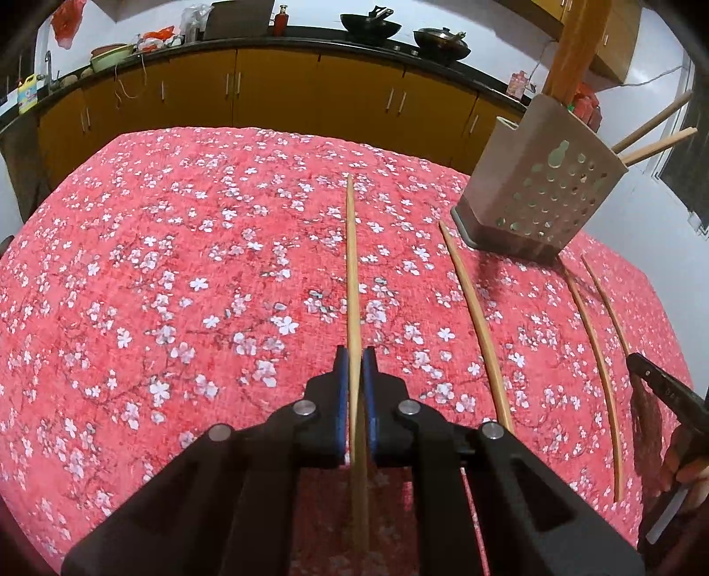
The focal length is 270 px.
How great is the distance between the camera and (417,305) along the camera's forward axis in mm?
157

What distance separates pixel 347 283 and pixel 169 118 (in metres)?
1.47

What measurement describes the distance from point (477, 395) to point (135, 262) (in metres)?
0.21

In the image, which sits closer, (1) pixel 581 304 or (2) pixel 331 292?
(2) pixel 331 292

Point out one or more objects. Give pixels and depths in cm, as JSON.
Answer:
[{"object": "wooden chopstick", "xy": [352, 266], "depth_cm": 16.0}, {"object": "beige perforated utensil holder", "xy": [541, 186], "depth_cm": 15.9}, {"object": "red floral cloth", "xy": [177, 288], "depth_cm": 12.7}]

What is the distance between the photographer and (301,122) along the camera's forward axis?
3.490 feet

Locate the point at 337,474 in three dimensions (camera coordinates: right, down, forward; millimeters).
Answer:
(-6, 75, 92)

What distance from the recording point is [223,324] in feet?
0.40

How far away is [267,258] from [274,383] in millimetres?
75

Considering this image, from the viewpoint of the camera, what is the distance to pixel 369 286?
15.9 centimetres

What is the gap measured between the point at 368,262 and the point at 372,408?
0.11 m

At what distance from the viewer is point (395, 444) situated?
62 mm

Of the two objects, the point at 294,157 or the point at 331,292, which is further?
the point at 294,157

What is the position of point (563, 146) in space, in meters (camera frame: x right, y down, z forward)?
(0.146, -0.099, 0.127)

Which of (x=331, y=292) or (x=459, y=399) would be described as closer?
(x=459, y=399)

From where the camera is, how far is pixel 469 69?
46.78 inches

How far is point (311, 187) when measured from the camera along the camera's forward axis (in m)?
0.21

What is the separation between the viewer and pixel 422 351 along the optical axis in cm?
13.9
